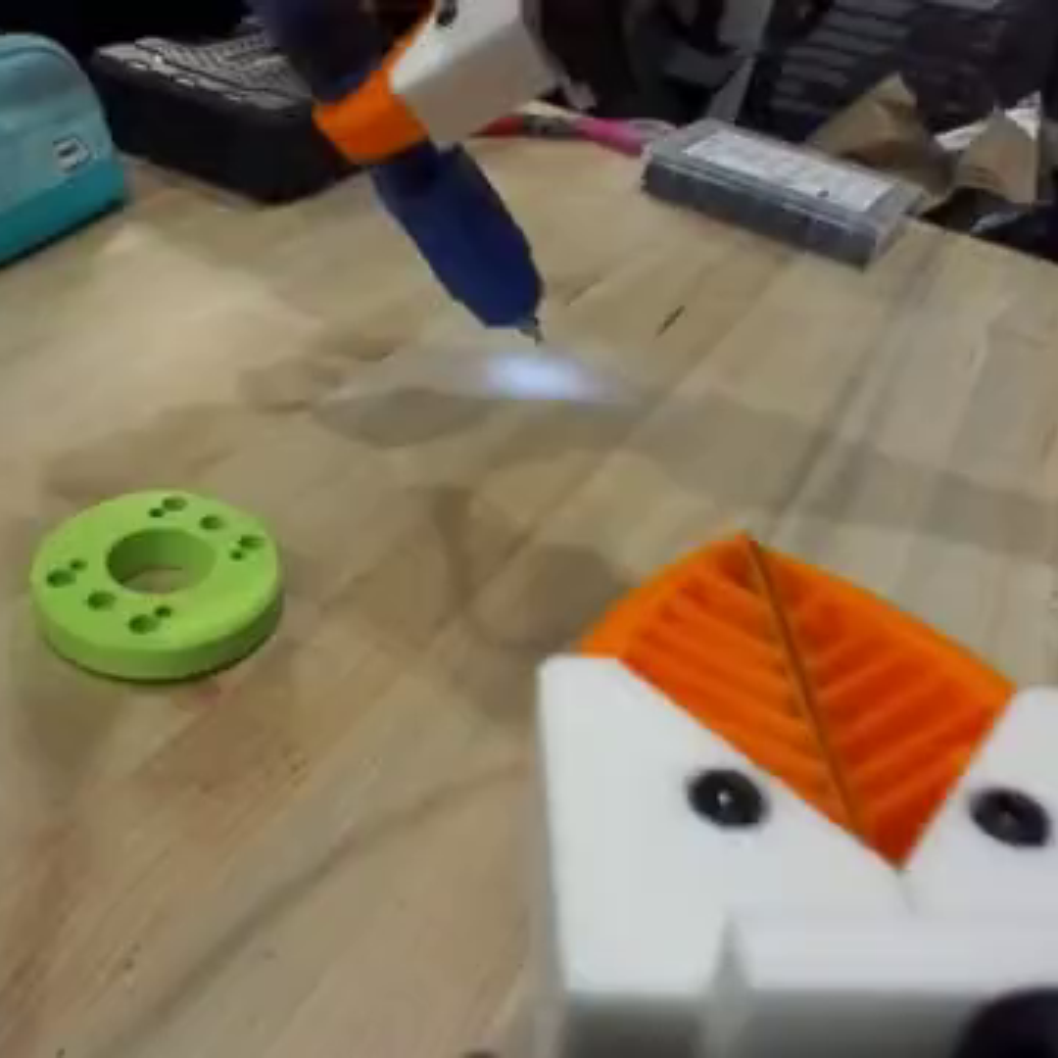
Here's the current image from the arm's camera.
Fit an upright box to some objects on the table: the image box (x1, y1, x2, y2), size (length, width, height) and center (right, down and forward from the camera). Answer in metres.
1. green round disc: [29, 491, 282, 682]; [0.082, 0.082, 0.021]; [-0.135, 0.024, 0.386] m

